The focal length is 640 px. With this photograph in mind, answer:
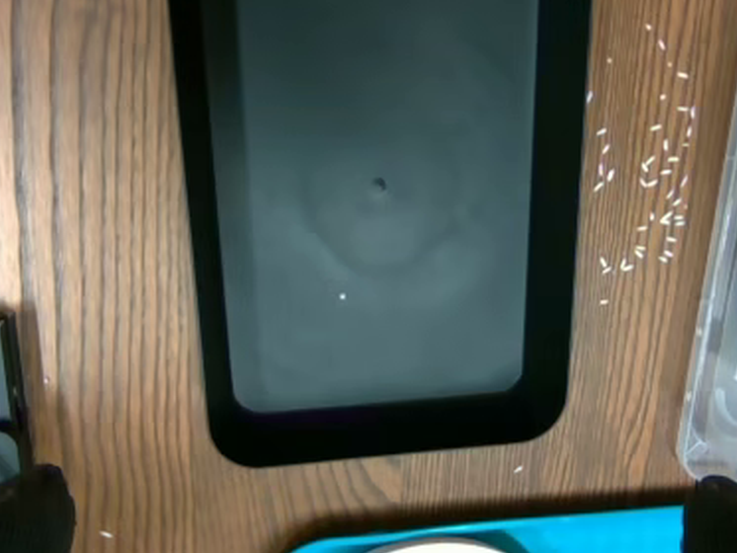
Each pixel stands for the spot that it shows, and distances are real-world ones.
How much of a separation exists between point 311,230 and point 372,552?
7.77 inches

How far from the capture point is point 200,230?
324 millimetres

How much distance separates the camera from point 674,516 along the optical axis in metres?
0.416

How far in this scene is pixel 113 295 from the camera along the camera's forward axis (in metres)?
0.332

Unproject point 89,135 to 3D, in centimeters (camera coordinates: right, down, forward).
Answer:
(-13.4, -6.8, 31.0)

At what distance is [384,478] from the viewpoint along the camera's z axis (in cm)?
38.2

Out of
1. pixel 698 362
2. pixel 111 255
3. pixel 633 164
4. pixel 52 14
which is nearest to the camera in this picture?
pixel 52 14

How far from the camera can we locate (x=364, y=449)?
14.16 inches

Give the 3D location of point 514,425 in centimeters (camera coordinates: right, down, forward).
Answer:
(8.6, 8.8, 37.6)

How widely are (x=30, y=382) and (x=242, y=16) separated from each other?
0.216 meters

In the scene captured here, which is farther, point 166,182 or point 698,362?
point 698,362

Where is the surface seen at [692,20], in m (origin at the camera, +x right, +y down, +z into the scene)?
(0.173, -0.137, 0.336)

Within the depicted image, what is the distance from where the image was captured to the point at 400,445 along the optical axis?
14.28 inches

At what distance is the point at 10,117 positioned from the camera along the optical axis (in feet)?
0.995

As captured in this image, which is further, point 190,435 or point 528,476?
point 528,476

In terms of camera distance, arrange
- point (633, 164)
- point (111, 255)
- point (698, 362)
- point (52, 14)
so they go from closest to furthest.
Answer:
point (52, 14) → point (111, 255) → point (633, 164) → point (698, 362)

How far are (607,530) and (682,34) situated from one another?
30.4 cm

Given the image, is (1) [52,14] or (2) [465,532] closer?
(1) [52,14]

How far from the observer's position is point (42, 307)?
32.8 cm

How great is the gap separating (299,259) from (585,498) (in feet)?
0.792

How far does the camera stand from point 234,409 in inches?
13.94

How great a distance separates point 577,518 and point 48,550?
377 mm

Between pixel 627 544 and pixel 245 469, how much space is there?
25.4cm
